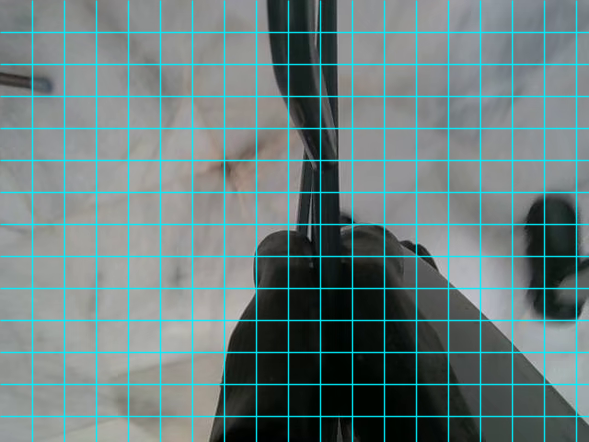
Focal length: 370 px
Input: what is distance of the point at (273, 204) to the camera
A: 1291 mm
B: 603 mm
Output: B: 603 mm
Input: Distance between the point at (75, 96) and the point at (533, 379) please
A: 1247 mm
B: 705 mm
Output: B: 705 mm
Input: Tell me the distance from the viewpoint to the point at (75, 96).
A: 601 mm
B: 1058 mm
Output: A: 601 mm
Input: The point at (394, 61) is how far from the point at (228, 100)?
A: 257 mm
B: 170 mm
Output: A: 257 mm
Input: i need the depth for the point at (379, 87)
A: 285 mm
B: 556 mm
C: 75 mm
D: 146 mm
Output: B: 556 mm
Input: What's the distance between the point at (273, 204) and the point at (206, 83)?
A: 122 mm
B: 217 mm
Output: B: 217 mm
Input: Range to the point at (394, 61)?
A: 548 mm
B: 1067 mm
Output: A: 548 mm
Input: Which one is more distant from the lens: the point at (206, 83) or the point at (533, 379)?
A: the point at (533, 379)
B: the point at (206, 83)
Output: B: the point at (206, 83)
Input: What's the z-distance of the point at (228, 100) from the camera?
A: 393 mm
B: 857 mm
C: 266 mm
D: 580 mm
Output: D: 580 mm
